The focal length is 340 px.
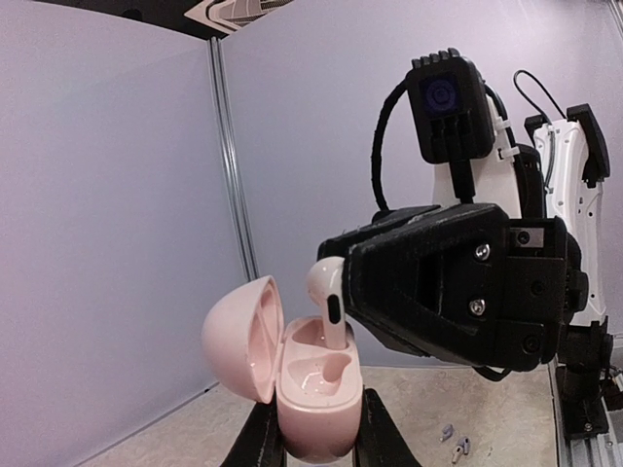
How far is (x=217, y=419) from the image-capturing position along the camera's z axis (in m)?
0.594

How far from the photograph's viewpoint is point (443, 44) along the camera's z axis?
612 mm

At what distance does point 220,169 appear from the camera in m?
0.910

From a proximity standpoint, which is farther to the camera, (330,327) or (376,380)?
(376,380)

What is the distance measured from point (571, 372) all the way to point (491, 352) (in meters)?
0.436

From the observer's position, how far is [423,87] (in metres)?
0.147

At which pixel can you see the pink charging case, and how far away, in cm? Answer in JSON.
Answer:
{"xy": [316, 399], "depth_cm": 7.1}

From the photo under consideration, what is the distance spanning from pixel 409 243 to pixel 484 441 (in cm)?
46.8

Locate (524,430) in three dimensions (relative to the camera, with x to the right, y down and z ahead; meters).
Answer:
(0.309, 0.287, 0.379)

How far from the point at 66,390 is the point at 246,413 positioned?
35.6cm

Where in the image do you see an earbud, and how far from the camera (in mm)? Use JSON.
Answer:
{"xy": [328, 286], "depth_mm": 90}

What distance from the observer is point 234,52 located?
884 mm

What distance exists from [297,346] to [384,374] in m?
0.666

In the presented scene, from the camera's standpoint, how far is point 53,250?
506 millimetres

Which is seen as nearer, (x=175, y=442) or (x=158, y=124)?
(x=175, y=442)

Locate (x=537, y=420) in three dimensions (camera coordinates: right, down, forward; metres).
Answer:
(0.340, 0.282, 0.387)

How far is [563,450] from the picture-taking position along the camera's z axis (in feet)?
1.000

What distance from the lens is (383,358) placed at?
778mm

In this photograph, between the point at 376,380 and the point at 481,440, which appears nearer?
the point at 481,440
